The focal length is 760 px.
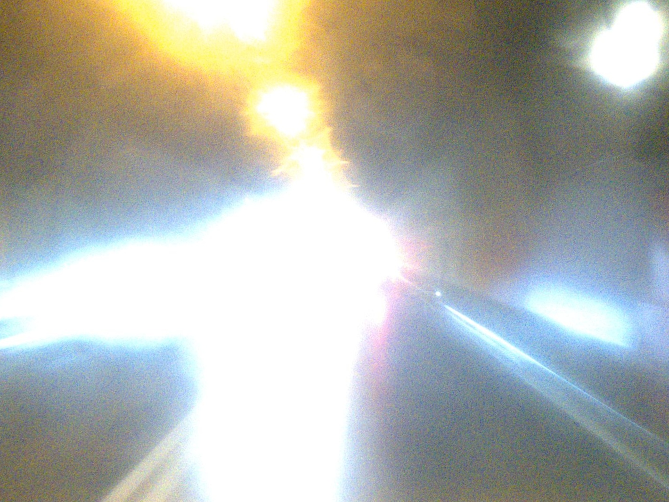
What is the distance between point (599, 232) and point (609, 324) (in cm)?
158

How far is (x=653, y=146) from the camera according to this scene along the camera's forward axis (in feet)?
31.4

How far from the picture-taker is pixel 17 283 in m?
14.9

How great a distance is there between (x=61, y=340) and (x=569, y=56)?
30.3ft

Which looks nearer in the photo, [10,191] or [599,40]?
[599,40]

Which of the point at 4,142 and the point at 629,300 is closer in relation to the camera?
the point at 629,300

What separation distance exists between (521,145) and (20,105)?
1048 centimetres

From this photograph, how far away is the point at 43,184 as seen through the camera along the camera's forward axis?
16437 millimetres

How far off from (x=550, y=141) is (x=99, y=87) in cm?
971

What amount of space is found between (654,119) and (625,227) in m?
1.74

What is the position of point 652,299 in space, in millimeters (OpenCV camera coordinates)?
(4138, 594, 9708)

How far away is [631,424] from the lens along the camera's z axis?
21.2ft

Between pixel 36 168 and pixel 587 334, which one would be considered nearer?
pixel 587 334

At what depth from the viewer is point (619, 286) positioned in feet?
34.9

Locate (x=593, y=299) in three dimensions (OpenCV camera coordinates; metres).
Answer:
(4.15, 0.74, 12.02)

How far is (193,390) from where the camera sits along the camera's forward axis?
687cm

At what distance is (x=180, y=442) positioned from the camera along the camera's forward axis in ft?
19.8

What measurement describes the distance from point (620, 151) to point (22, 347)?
9.15 meters

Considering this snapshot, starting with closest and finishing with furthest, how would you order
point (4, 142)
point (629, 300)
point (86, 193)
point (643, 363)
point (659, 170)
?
point (643, 363), point (659, 170), point (629, 300), point (4, 142), point (86, 193)

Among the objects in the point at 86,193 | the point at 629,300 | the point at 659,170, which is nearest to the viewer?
the point at 659,170

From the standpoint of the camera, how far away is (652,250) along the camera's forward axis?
31.6 feet

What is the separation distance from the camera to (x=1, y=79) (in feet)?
43.7

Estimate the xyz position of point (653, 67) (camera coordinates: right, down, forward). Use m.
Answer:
(3.87, -2.13, 9.05)
